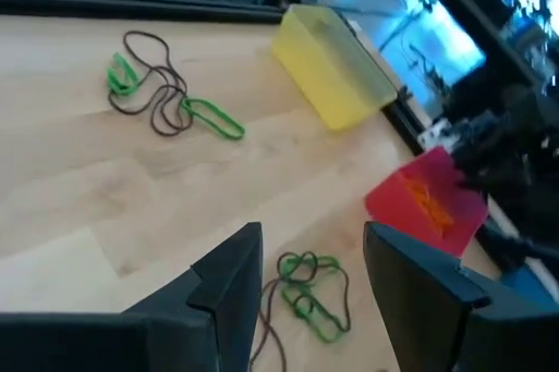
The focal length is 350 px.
Operator: Suppose a toy car drives from the shallow red plastic basket at (396, 209) straight to the photo's left side. Does it have to cross the middle of the photo?
Robot: yes
Operator: Want the shallow red plastic basket at (396, 209) farther from the image centre? Push it from which side, left or right?
Robot: left
